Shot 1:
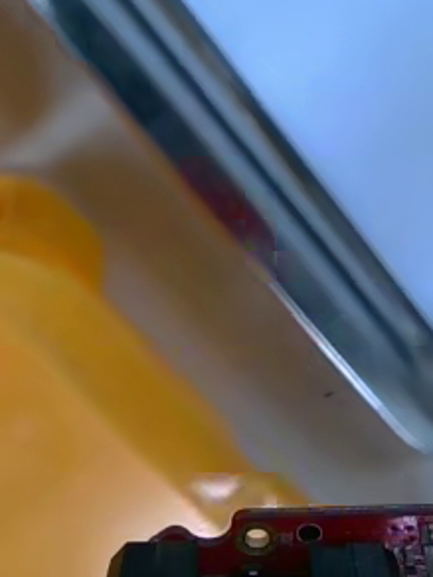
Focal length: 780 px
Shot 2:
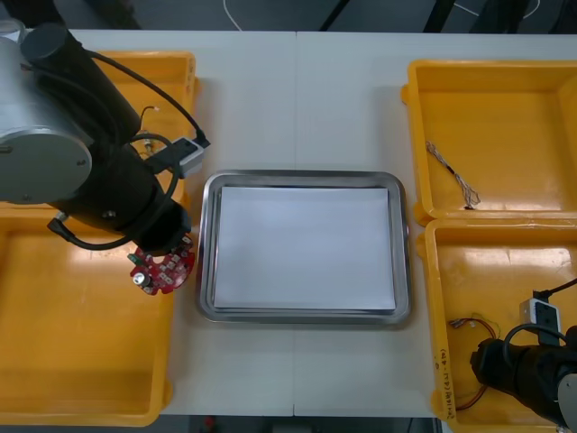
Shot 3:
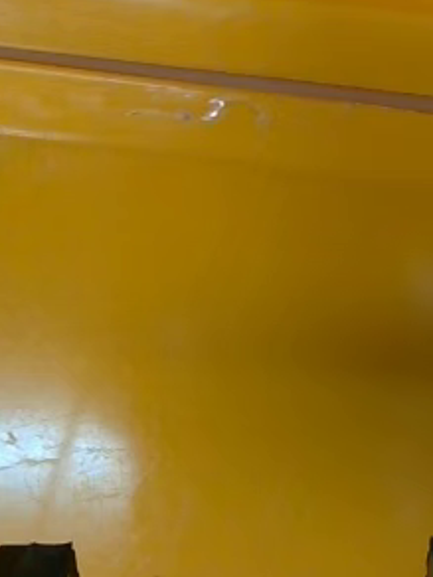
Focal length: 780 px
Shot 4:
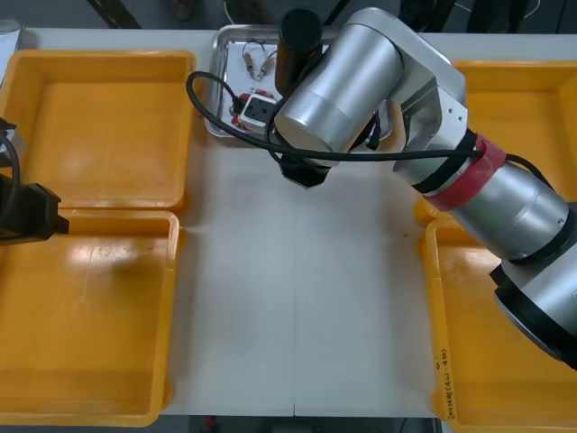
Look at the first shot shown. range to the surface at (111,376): 228 mm.
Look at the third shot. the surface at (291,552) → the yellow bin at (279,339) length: 84 mm.
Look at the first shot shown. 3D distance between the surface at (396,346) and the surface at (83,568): 126 mm.
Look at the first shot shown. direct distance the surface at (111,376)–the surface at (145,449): 33 mm.
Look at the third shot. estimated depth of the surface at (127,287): 235 mm.
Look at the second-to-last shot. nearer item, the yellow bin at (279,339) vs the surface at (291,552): The yellow bin at (279,339).
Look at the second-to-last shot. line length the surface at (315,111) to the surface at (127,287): 105 mm.
